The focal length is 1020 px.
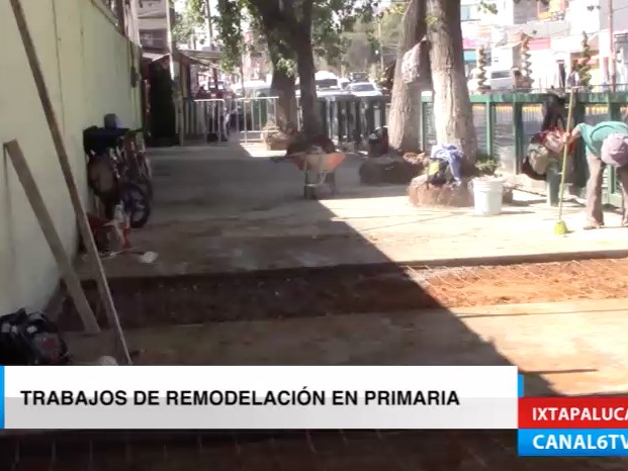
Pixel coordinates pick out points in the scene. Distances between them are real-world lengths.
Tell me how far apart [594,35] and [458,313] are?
4775 centimetres

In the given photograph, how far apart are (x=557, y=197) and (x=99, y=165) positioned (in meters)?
5.72

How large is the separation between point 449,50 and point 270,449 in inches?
386

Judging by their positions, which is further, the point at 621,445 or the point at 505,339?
the point at 505,339

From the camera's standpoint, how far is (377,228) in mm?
11390

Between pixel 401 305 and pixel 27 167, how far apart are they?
3128mm

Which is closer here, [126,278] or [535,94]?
[126,278]

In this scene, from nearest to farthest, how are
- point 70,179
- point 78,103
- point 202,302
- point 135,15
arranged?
point 70,179 < point 202,302 < point 78,103 < point 135,15

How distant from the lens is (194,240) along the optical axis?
10.9 meters

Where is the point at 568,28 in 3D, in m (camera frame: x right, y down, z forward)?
(14.93, -12.12, 60.31)

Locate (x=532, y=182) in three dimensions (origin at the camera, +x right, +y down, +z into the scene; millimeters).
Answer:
(3115, -757, 14669)

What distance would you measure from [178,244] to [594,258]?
418cm

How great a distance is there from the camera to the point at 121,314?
26.0 ft

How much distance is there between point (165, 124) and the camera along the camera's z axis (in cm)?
3114

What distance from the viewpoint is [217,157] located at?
24993mm

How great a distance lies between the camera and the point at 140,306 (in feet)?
27.0

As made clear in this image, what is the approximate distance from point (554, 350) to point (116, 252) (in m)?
4.91

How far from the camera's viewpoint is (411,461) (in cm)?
486

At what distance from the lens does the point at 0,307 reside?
5882 mm

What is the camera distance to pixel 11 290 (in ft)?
20.5

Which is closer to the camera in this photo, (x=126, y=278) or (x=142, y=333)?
(x=142, y=333)

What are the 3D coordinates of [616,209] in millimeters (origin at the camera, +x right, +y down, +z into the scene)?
(3489, -298, 11886)

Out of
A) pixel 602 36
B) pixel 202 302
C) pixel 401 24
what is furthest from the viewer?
pixel 602 36
